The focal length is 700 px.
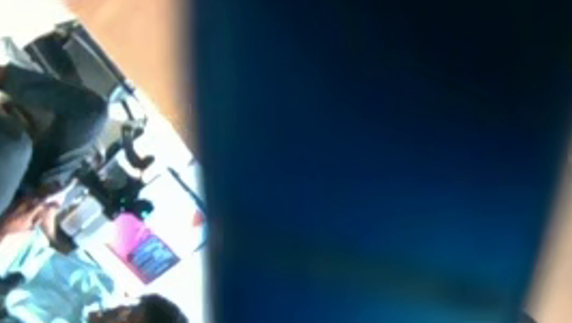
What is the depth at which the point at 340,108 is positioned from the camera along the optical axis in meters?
0.058

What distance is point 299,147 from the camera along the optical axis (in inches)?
2.25

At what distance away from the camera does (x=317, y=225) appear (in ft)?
0.184

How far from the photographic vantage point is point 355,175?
0.057m

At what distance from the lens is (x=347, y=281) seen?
5.5cm

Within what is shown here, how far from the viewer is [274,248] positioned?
56 mm

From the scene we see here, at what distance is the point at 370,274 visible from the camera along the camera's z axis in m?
0.055

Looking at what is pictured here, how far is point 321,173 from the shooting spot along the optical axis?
57 mm

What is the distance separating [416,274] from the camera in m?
0.056
